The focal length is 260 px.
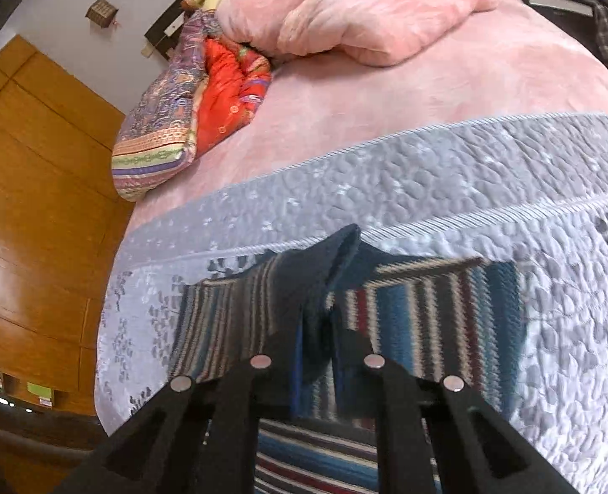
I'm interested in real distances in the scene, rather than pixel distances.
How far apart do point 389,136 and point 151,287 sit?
615 millimetres

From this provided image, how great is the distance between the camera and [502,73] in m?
0.271

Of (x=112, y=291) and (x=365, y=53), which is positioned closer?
(x=365, y=53)

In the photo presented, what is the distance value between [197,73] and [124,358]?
0.814m

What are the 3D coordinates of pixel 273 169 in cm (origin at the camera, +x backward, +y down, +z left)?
(-46.9, -14.4, 5.7)

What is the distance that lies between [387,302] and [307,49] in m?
0.619

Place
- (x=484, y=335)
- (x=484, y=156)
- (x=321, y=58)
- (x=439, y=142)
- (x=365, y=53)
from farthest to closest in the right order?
(x=321, y=58), (x=365, y=53), (x=439, y=142), (x=484, y=156), (x=484, y=335)

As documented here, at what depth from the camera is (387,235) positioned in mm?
289

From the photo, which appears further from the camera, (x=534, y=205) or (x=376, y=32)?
(x=376, y=32)

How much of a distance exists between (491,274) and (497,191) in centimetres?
10.4

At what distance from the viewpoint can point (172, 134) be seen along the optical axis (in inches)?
21.25

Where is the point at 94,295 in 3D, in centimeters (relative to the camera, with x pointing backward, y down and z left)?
(-149.4, 36.5, 162.2)

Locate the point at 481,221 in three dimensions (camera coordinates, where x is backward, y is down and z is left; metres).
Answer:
(-0.231, -0.027, -0.189)

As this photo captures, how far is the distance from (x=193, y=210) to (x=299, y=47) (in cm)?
48.8

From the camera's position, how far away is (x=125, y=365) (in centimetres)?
55.1

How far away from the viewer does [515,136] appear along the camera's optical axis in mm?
232

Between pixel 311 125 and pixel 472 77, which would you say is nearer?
pixel 472 77

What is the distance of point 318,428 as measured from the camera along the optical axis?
0.758ft

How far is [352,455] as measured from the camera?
19.8 cm

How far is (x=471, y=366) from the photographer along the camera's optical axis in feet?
0.578

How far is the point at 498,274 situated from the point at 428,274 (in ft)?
0.240

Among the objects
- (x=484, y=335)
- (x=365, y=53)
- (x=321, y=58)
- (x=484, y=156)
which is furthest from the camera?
(x=321, y=58)

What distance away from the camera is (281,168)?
45.6 centimetres
